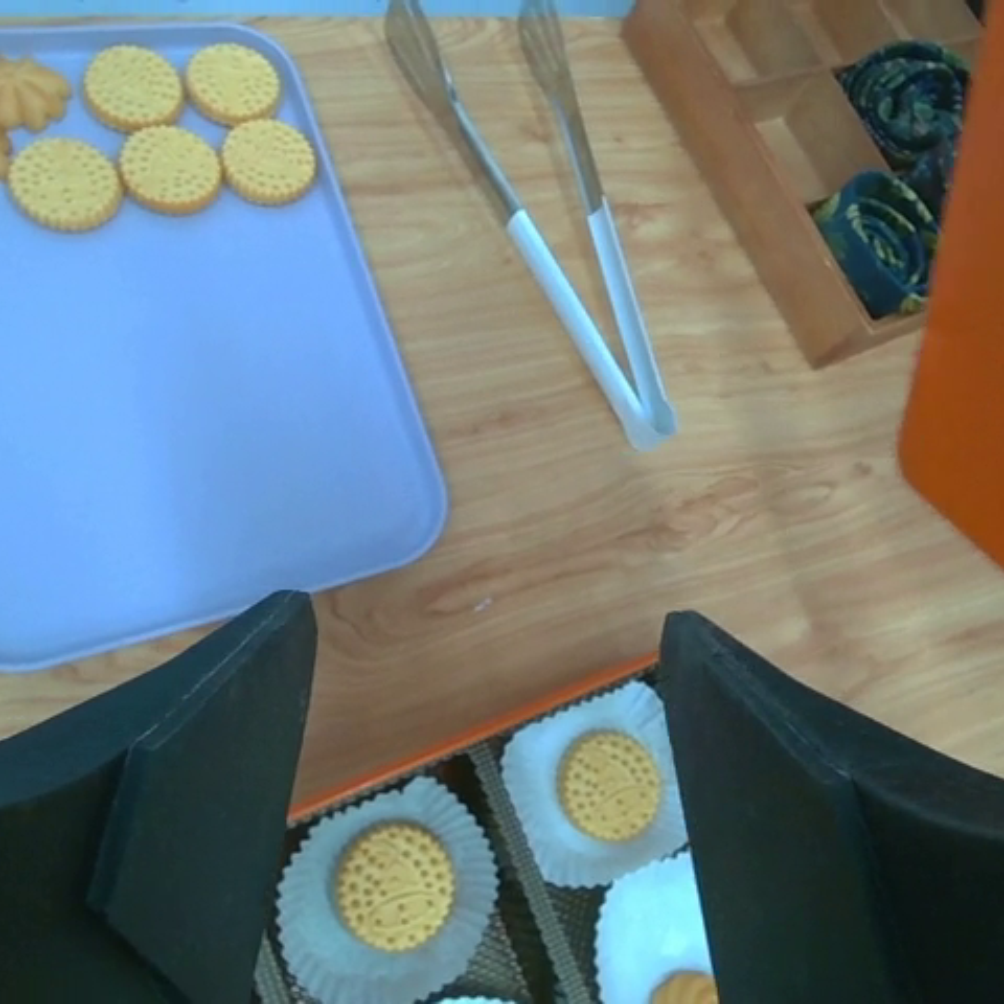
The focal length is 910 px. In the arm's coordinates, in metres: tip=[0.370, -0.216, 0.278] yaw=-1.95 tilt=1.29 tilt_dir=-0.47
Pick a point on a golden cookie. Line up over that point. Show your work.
Golden cookie: pixel (392, 877)
Where the gripper would land: (297, 785)
Gap right in the picture: about 0.040 m
Gap up in the picture: about -0.035 m
Picture right, in the arm's axes = (cos(yaw), sin(yaw)) = (cos(-1.95), sin(-1.95)) = (-0.370, -0.929)
Picture up, in the arm's axes = (-sin(yaw), cos(yaw)) = (0.929, -0.370)
Move = gap right * picture right + gap up * picture up = 0.040 * (-0.370, -0.929) + (-0.035) * (0.929, -0.370) = (-0.047, -0.024) m
Target = tip + move = (0.370, -0.216) + (-0.047, -0.024) = (0.323, -0.240) m
Distance to move = sqrt((-0.047)^2 + (-0.024)^2) = 0.053 m
Lined up already (within 0.02 m)? 0.053 >= 0.02, so no
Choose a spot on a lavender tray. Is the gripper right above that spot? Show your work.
Lavender tray: pixel (164, 461)
Where the gripper would land: (297, 785)
Gap right in the picture: about -0.074 m
Gap up in the picture: about 0.134 m
Picture right, in the arm's axes = (cos(yaw), sin(yaw)) = (cos(-1.95), sin(-1.95)) = (-0.370, -0.929)
Picture up, in the arm's axes = (-sin(yaw), cos(yaw)) = (0.929, -0.370)
Move = gap right * picture right + gap up * picture up = -0.074 * (-0.370, -0.929) + 0.134 * (0.929, -0.370) = (0.152, 0.019) m
Target = tip + move = (0.370, -0.216) + (0.152, 0.019) = (0.522, -0.197) m
Distance to move = sqrt(0.152^2 + 0.019^2) = 0.153 m
Lined up (within 0.02 m)? 0.153 >= 0.02, so no
